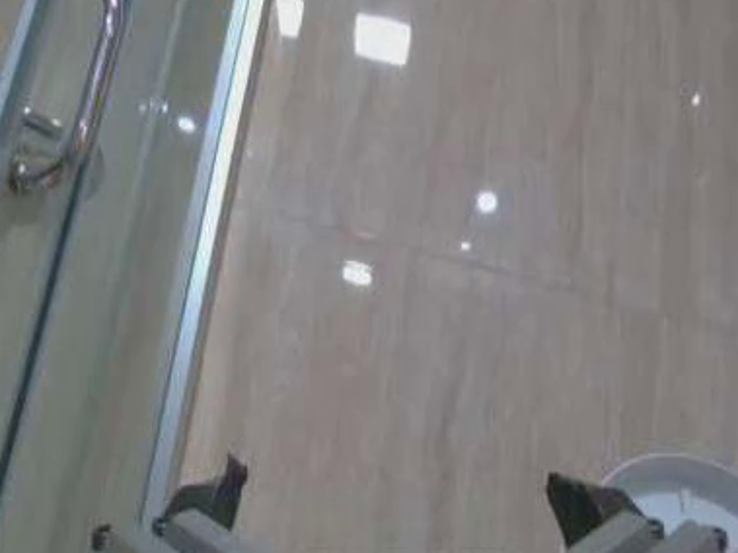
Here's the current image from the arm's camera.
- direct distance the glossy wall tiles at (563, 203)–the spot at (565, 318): 140 millimetres
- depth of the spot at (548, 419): 873 millimetres
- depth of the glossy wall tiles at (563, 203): 970 millimetres
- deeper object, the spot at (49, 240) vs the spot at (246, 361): the spot at (246, 361)
